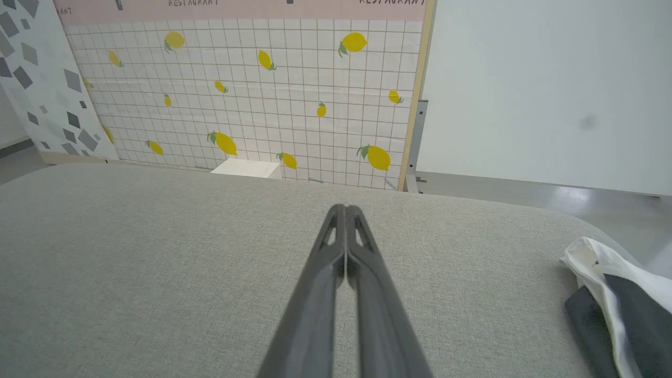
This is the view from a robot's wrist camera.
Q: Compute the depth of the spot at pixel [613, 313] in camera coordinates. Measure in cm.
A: About 21.0 cm.
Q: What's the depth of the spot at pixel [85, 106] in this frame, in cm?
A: About 105.8 cm.
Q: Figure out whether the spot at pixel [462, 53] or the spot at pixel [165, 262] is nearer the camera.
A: The spot at pixel [165, 262].
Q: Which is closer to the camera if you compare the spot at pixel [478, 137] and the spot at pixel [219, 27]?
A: The spot at pixel [219, 27].
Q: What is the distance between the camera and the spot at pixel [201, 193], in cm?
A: About 41.0 cm.
